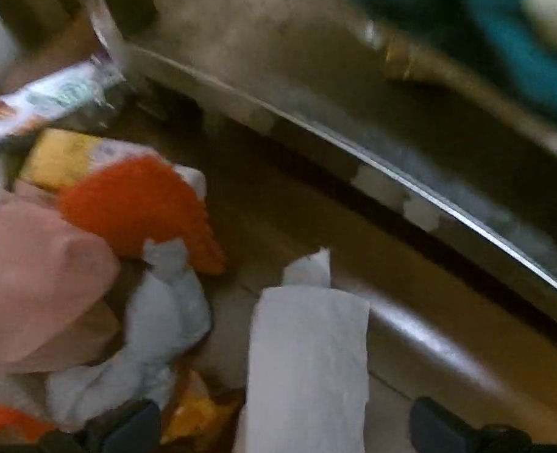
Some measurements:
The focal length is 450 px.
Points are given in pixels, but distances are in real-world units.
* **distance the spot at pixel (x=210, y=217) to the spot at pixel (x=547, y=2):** 11 inches
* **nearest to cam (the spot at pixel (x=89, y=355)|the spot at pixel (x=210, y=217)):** the spot at pixel (x=89, y=355)
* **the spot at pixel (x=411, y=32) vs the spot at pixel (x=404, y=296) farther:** the spot at pixel (x=404, y=296)
